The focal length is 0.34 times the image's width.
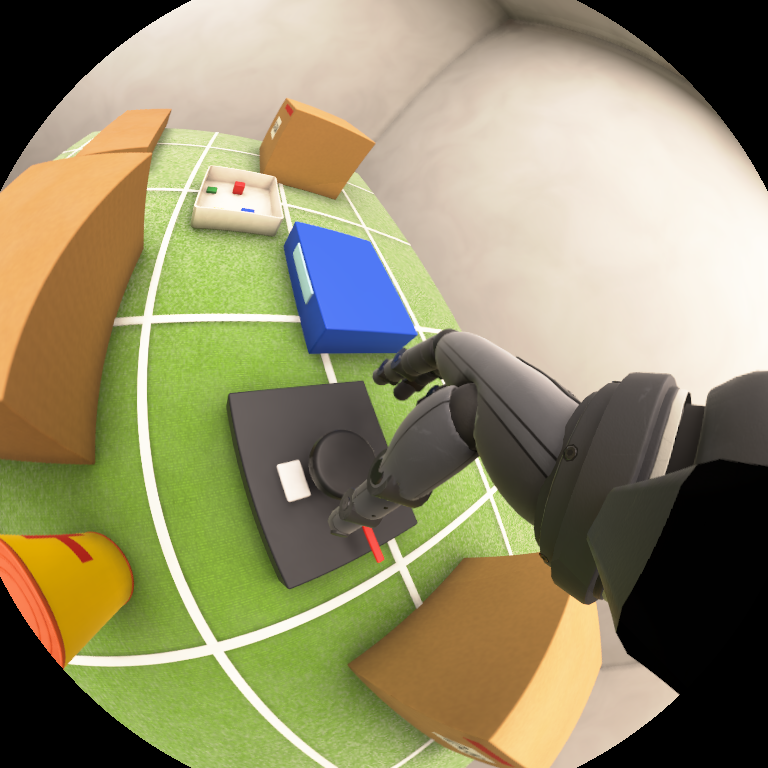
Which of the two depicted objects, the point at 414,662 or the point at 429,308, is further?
the point at 429,308

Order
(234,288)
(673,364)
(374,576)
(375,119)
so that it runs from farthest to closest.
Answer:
(375,119) → (673,364) → (234,288) → (374,576)

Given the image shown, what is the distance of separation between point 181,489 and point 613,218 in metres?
1.329

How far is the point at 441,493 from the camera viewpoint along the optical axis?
1.000 ft

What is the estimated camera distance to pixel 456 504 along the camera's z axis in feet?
1.019

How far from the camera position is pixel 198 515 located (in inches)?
5.79

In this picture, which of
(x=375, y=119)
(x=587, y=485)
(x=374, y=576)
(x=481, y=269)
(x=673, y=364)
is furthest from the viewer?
(x=375, y=119)

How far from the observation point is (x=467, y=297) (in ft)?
3.708

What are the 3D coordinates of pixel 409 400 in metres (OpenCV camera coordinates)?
(0.034, 0.022, 0.347)

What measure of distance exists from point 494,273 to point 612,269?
0.527 m

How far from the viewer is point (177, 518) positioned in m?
0.135

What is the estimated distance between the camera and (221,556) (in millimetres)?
142

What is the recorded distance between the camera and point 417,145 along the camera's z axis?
1182 millimetres

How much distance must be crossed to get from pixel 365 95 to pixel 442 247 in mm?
1448

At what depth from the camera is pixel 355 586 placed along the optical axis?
0.190 meters

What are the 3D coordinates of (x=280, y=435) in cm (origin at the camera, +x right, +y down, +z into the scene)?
(-8.3, 4.1, 19.4)

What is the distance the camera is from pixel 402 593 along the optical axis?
8.22 inches

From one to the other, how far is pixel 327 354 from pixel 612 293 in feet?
3.325

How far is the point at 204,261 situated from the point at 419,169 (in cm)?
158.8

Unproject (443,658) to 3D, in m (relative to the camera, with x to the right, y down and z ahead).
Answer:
(0.047, 0.217, 0.117)

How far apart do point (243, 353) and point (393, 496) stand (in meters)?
0.213

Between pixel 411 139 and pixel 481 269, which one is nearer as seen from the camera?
pixel 481 269

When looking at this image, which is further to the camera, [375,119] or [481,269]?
[375,119]
